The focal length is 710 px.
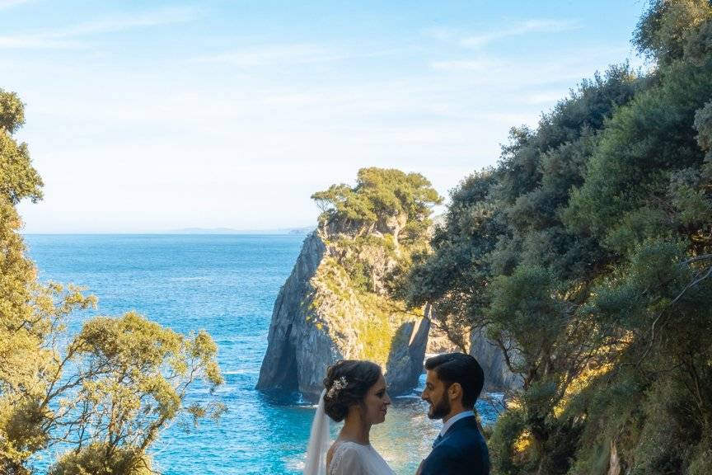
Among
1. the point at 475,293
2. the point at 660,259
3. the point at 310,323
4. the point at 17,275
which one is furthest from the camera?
the point at 310,323

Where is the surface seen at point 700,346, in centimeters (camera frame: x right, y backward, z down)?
(475, -974, 150)

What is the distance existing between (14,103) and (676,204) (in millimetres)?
15661

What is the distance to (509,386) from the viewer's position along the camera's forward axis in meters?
43.9

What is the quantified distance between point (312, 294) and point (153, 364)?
3857 centimetres

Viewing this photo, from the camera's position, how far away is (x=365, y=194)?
6425 cm

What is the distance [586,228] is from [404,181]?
5193 cm

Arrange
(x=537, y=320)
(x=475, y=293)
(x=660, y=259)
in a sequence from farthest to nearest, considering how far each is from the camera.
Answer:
(x=475, y=293) > (x=537, y=320) > (x=660, y=259)

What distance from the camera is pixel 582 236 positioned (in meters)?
15.8

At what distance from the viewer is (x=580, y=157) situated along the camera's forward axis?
16562 mm

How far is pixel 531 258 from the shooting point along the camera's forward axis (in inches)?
639

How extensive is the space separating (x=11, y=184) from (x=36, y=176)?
2.33ft

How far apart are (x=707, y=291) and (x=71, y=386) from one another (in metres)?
17.1

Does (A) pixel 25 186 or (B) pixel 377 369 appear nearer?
(B) pixel 377 369

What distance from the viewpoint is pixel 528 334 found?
1205cm

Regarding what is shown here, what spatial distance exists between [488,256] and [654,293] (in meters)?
11.7

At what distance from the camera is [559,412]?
18016 mm

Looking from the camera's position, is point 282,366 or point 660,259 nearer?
point 660,259

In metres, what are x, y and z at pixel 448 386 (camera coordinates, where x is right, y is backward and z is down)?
(0.48, -3.65, 0.77)

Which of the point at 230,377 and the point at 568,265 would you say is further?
the point at 230,377

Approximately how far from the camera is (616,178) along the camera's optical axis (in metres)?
13.2

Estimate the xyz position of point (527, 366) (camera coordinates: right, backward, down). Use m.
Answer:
(3.79, -15.62, 2.85)

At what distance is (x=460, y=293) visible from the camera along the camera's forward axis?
24.7 metres
